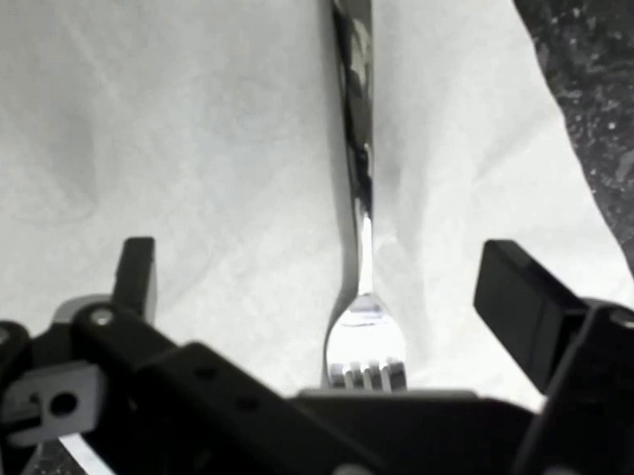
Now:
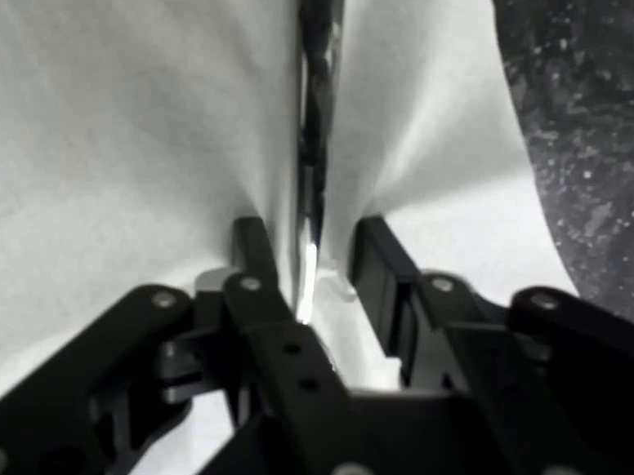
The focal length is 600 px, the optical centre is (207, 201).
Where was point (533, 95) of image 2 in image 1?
[555, 59]
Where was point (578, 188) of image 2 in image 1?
[605, 139]
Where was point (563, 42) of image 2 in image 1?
[576, 10]
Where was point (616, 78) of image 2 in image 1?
[626, 37]
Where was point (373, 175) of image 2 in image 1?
[420, 143]
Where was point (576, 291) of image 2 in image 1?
[615, 234]
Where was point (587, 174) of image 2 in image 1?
[612, 125]
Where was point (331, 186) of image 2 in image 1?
[380, 159]
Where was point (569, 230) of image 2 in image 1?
[601, 178]
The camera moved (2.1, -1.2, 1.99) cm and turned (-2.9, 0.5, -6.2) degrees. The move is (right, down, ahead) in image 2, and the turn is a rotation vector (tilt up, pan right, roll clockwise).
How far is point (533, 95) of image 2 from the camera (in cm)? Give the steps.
Same point in image 1: (555, 59)
Lens distortion: small
Corrected for the turn = (555, 59) rotated by (2.9, -0.5, 6.2) degrees = (567, 66)
Parallax in x = 567 - 533 = 34 px
Pixels from centre = 567 - 207 = 360 px
Depth = (focal length * move right - pixels from centre * move ahead) / parallax = (600 * 2.1 - 360 * 1.99) / 34 = (1260 - 716.4) / 34 = 543.6 / 34 = 16.0 cm
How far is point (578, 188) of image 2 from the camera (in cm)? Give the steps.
Same point in image 1: (605, 139)
Lens distortion: small
Corrected for the turn = (605, 139) rotated by (2.9, -0.5, 6.2) degrees = (605, 152)
Parallax in y = 152 - 188 = -36 px
Pixels from centre = 152 - 201 = -49 px
Depth = (focal length * move down - pixels from centre * move ahead) / parallax = (600 * (-1.2) - (-49) * 1.99) / (-36) = (-720 - (-97.51)) / (-36) = -622.49 / (-36) = 17.3 cm
